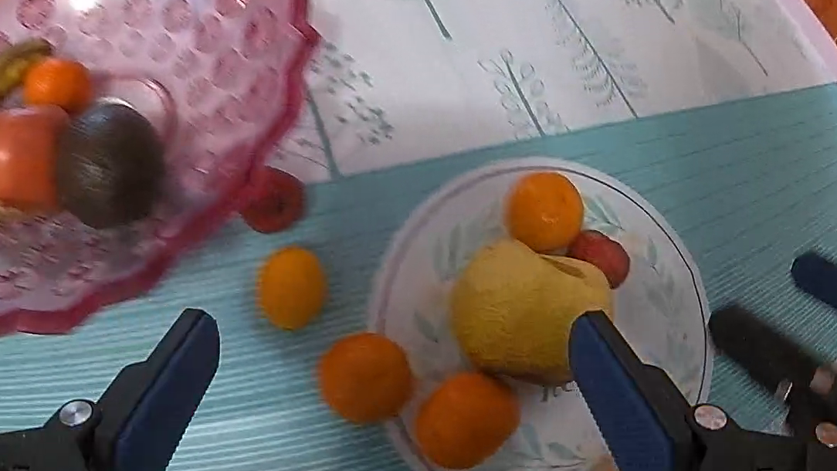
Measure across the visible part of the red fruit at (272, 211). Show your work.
True size ~ 3.2 cm
Edges: (263, 233), (290, 173)
Size in the image = sqrt((290 - 263)**2 + (233 - 173)**2) = 66 px
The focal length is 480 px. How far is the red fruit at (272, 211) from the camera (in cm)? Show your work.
Depth = focal length * true size / size in the image = 480 * 3.2 / 66 = 23.3 cm
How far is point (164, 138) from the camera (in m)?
0.257
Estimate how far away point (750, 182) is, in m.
0.284
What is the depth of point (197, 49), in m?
0.271
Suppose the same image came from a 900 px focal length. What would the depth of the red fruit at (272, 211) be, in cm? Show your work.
Depth = focal length * true size / size in the image = 900 * 3.2 / 66 = 43.6 cm
